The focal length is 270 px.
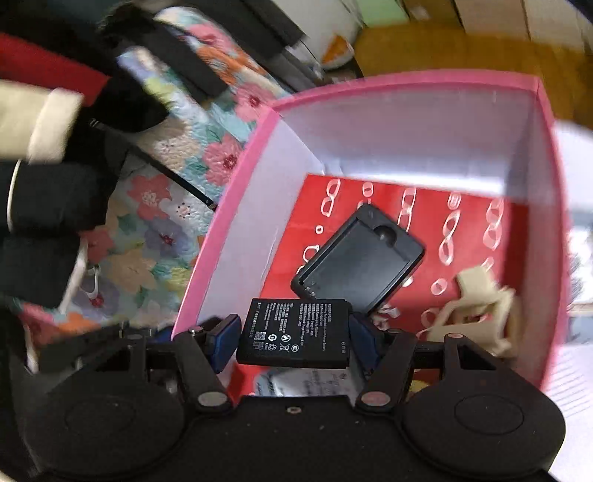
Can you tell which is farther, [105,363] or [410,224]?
[410,224]

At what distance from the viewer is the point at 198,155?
0.699 m

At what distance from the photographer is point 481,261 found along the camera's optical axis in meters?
0.156

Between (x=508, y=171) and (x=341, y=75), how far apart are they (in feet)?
4.638

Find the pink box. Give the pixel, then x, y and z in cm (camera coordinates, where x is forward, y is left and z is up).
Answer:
(408,89), at (13.6, -7.1, 10.4)

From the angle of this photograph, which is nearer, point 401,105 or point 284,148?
point 401,105

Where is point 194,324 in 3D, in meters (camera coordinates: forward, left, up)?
(0.185, 0.069, -0.047)

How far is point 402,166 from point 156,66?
770 mm

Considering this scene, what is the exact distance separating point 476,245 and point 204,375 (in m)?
0.181

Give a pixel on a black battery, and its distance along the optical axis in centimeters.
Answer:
[293, 334], 12.6 centimeters

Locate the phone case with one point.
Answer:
(360,263)

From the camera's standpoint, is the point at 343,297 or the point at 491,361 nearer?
the point at 491,361

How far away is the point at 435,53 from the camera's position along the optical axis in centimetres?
111.4

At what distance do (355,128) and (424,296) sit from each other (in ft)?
0.443

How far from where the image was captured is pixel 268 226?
0.225m

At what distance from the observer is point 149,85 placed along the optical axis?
0.522 m

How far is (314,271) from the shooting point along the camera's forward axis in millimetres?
202

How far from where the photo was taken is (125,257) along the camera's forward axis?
710 millimetres

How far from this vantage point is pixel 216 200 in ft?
2.635

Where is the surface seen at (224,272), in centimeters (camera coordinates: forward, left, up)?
(19.9, 5.0, -1.0)
